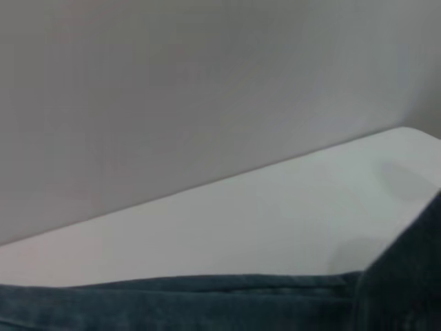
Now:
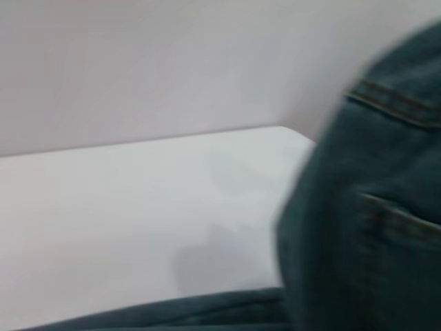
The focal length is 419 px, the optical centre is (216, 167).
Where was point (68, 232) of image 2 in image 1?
[252, 267]
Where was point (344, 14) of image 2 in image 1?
out of view
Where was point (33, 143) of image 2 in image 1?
[197, 181]
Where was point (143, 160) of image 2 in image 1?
[291, 185]
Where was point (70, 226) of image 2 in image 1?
[252, 261]
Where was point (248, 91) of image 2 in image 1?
[377, 100]
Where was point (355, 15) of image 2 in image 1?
out of view
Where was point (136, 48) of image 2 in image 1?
[280, 81]
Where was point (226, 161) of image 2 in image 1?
[367, 176]
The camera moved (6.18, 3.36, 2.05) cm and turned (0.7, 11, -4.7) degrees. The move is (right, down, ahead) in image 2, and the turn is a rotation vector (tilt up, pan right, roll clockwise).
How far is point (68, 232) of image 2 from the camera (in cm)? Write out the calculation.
Same point in image 1: (252, 267)
Lens distortion: small
With the camera's turn undone = (252, 267) rotated by (-0.7, -11, 4.7) degrees = (163, 272)
Shift in x = 163 − 68 = 95 px
Pixels from centre = 163 − 216 = -53 px
Depth = (focal length × move right − pixels from centre × move ahead) / shift = (419 × 6.18 − (-53) × 2.05) / 95 = (2589.42 − (-108.65)) / 95 = 2698.07 / 95 = 28.4 cm
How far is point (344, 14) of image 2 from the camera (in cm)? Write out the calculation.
Same point in image 1: out of view, so can't triangulate
Estimated depth ≈ 62.5 cm
